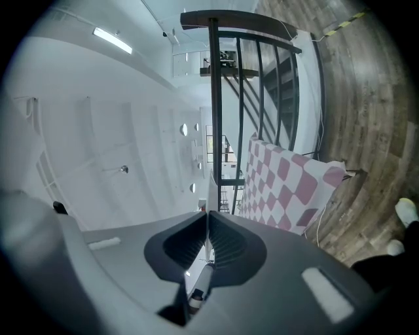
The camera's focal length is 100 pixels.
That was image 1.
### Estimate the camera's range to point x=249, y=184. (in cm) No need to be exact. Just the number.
78

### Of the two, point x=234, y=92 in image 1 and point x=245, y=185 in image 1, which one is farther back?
point x=234, y=92 in image 1

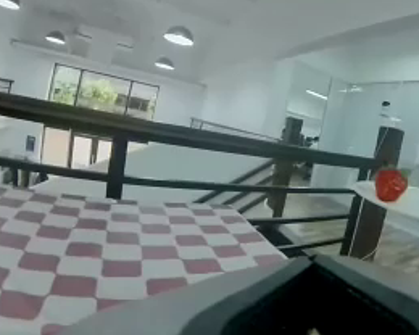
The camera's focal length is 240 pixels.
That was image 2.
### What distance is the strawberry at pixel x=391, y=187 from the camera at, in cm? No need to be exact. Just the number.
19

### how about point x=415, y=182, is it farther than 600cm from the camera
No

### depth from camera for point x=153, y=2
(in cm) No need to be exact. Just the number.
486

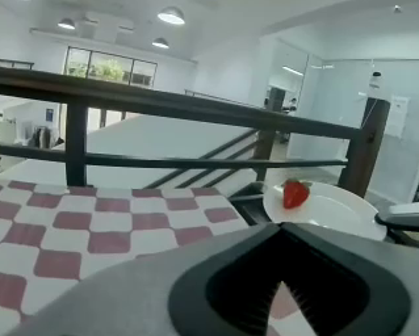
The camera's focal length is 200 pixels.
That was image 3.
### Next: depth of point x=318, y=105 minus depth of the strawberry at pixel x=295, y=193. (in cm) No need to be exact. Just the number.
360

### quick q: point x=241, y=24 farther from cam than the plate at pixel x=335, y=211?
Yes

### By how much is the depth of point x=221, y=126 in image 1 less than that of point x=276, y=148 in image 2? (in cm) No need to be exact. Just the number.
38

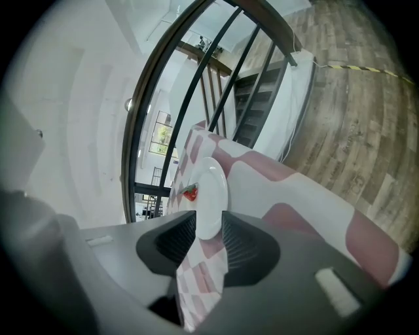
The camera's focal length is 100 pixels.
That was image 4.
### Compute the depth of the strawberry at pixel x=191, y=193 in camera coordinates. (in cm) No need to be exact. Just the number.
23

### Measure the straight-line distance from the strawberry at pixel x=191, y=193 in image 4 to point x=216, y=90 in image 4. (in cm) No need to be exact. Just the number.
216

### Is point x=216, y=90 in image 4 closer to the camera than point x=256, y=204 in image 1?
No

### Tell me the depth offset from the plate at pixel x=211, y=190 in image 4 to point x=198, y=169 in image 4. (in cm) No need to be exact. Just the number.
6

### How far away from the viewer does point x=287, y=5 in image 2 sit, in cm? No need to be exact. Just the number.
299

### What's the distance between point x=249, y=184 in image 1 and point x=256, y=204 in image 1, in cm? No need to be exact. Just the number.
19

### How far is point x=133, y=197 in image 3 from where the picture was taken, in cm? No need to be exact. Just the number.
60

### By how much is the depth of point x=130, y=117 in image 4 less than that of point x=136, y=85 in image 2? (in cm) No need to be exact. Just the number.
630

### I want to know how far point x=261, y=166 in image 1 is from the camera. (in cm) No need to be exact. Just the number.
57

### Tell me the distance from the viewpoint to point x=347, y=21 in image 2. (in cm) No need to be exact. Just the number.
186

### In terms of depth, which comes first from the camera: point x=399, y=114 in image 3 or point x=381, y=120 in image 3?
point x=381, y=120 in image 3

